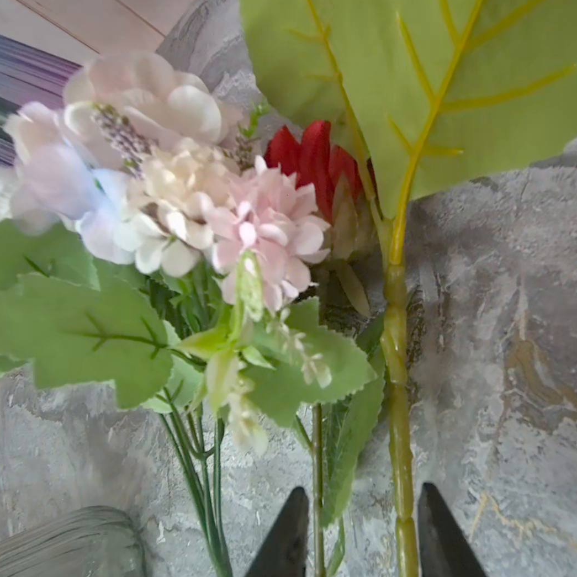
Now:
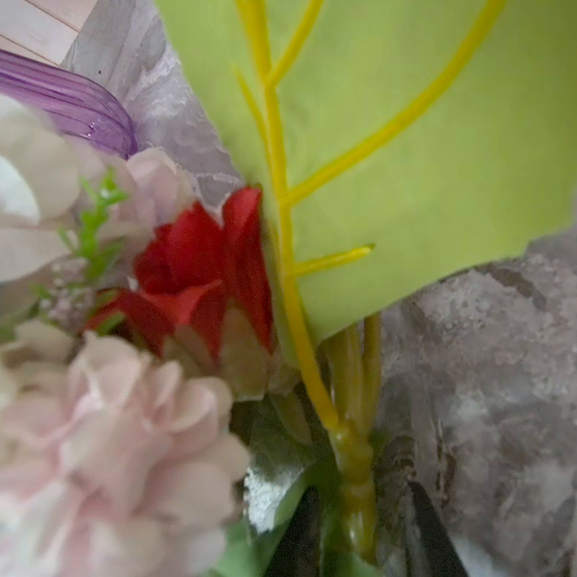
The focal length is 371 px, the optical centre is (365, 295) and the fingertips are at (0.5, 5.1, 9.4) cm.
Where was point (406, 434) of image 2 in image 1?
[417, 289]
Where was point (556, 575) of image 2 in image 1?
[511, 337]
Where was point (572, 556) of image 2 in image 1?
[519, 323]
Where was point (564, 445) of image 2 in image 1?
[511, 262]
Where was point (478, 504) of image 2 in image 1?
[464, 315]
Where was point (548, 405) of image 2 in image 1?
[501, 243]
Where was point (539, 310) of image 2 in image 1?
[494, 191]
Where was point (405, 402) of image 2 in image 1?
[415, 270]
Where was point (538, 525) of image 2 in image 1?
[500, 313]
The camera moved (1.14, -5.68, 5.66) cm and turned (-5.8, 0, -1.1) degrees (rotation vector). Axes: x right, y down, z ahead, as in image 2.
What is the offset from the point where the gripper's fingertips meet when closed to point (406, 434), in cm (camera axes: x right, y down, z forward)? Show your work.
In image 1: (417, 289)
Lens distortion: small
Without the rotation = (417, 289) rotated by (5.8, 0, 1.1) degrees = (418, 252)
Shift in y = 252 - 434 = -182 px
Pixels from centre = 252 - 295 = -43 px
Depth = (focal length × move down - pixels from centre × move ahead) / shift = (371 × (-5.68) - (-43) × 5.66) / (-182) = (-2107.28 - (-243.38)) / (-182) = -1863.9 / (-182) = 10.2 cm
Right of the camera ≈ 1.1 cm
Down from the camera ≈ 3.6 cm
From the fingertips = (right, down, depth) - fingertips = (1.1, 3.6, 10.2) - (0.5, 5.1, 9.4) = (0.6, -1.5, 0.8) cm
Between the fingers? maybe
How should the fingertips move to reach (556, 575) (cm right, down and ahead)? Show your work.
In image 1: (511, 337)
Lens distortion: small
Without the rotation = (511, 337) rotated by (5.8, 0, 1.1) degrees = (510, 302)
Shift in y = 302 - 575 = -273 px
Pixels from centre = 302 - 295 = 7 px
Depth = (focal length × move down - pixels from centre × move ahead) / shift = (371 × (-5.68) - 7 × 5.66) / (-273) = (-2107.28 - 39.62) / (-273) = -2146.9 / (-273) = 7.9 cm
Right of the camera ≈ 4.1 cm
Down from the camera ≈ 5.6 cm
From the fingertips = (right, down, depth) - fingertips = (4.1, 5.6, 7.9) - (0.5, 5.1, 9.4) = (3.6, 0.5, -1.5) cm
Between the fingers? maybe
